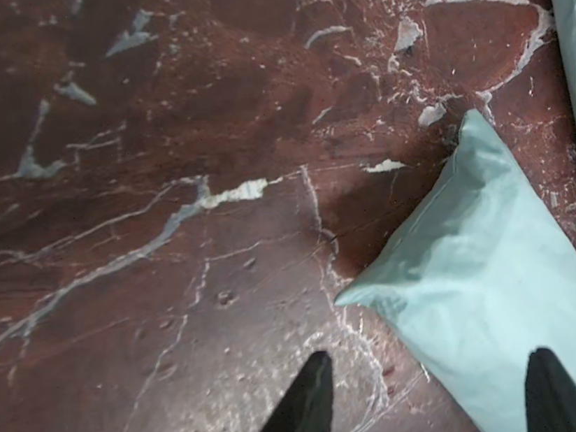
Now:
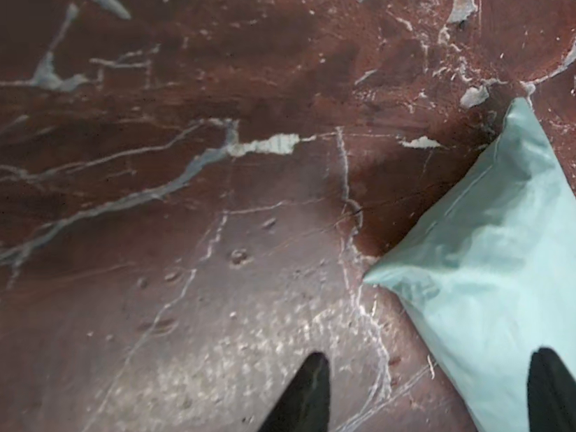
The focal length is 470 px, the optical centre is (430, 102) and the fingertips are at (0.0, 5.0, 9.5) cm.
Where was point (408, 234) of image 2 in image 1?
[380, 253]
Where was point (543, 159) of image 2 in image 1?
[498, 165]
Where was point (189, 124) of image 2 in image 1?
[163, 187]
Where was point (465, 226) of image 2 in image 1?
[425, 239]
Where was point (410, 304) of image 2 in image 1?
[386, 318]
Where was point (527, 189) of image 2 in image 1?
[482, 196]
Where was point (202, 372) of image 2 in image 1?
[206, 405]
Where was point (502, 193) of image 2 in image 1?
[459, 203]
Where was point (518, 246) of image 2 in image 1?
[477, 251]
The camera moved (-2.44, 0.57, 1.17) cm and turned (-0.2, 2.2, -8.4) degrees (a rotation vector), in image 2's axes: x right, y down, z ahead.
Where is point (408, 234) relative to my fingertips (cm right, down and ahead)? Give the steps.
In image 1: (380, 253)
Lens distortion: small
Without the rotation = (380, 253) rotated by (0.2, -2.2, 8.4) degrees = (340, 242)
Shift in x = 340 - 408 = -68 px
Pixels from centre = 340 - 430 = -90 px
Depth = (focal length * move right - pixels from centre * move ahead) / shift = (470 * (-2.44) - (-90) * 1.17) / (-68) = (-1146.8 - (-105.3)) / (-68) = -1041.5 / (-68) = 15.3 cm
Right of the camera: about -0.7 cm
Down from the camera: about 4.0 cm
From the fingertips = (right, down, depth) - fingertips = (-0.7, 4.0, 15.3) - (0.0, 5.0, 9.5) = (-0.7, -1.0, 5.8) cm
Is that point where the fingertips would close? no
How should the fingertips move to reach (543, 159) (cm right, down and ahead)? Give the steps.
In image 1: (498, 165)
Lens distortion: small
Without the rotation = (498, 165) rotated by (0.2, -2.2, 8.4) degrees = (470, 171)
Shift in x = 470 - 543 = -73 px
Pixels from centre = 470 - 430 = 40 px
Depth = (focal length * move right - pixels from centre * move ahead) / shift = (470 * (-2.44) - 40 * 1.17) / (-73) = (-1146.8 - 46.8) / (-73) = -1193.6 / (-73) = 16.4 cm
Right of the camera = (x - centre x) * depth / focal length = (543 - 430) * 16.4 / 470 = 3.9 cm
Down from the camera = (y - centre y) * depth / focal length = (159 - 102) * 16.4 / 470 = 2.0 cm
From the fingertips = (right, down, depth) - fingertips = (3.9, 2.0, 16.4) - (0.0, 5.0, 9.5) = (3.9, -3.0, 6.9) cm
Is that point where the fingertips would close? no
